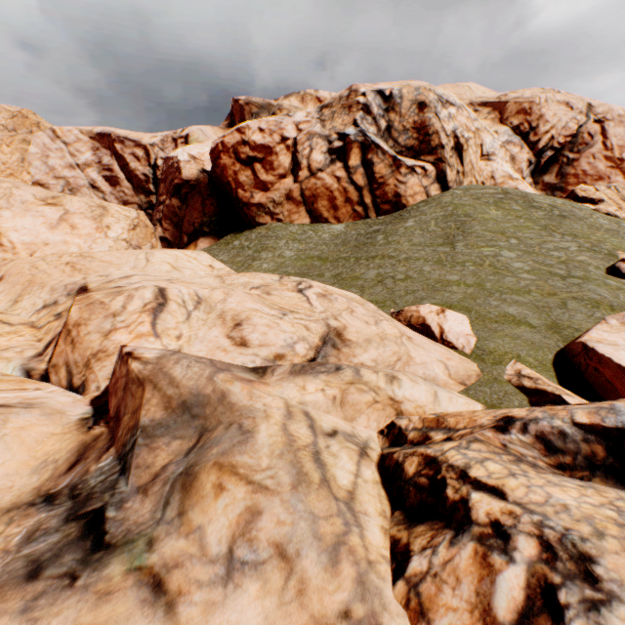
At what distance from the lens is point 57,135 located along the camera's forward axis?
167 feet

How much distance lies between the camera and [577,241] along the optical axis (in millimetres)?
21688

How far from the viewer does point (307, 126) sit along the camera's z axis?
3462 centimetres

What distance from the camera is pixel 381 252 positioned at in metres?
23.8

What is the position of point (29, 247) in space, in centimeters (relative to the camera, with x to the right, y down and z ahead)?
(-1946, -447, 2152)

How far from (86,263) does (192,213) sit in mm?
23114

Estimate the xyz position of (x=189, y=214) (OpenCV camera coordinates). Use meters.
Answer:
(-15.11, -12.10, 38.53)

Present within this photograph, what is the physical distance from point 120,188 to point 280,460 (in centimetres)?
5828

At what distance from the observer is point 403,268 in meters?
20.4

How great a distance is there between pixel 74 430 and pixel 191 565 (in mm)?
5100

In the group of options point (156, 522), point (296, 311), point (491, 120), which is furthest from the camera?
point (491, 120)

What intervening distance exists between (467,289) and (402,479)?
13795 millimetres

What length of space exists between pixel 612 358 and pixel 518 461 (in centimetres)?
705

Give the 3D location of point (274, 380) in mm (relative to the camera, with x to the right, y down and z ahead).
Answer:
(-965, 1743, 8023)

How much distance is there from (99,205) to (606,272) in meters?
34.2

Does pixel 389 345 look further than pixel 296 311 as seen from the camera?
No

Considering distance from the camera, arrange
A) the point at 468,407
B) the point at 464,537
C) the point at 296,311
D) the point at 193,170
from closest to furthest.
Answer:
the point at 464,537, the point at 468,407, the point at 296,311, the point at 193,170

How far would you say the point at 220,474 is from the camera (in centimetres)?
459

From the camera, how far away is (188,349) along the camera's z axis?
9.45 m

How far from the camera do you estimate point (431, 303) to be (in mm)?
15828

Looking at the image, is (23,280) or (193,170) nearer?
(23,280)

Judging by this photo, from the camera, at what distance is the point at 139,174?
48750mm

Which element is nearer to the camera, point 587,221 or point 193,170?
point 587,221
